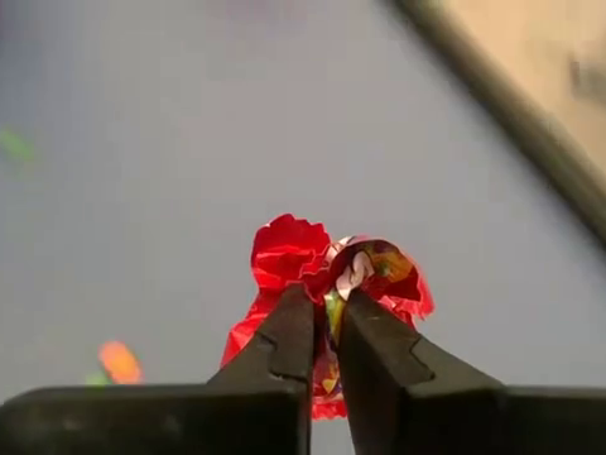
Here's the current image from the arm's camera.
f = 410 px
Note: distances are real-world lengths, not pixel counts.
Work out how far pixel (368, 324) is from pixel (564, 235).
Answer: 294 mm
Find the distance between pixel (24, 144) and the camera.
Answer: 287 mm
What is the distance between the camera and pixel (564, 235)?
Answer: 310 mm
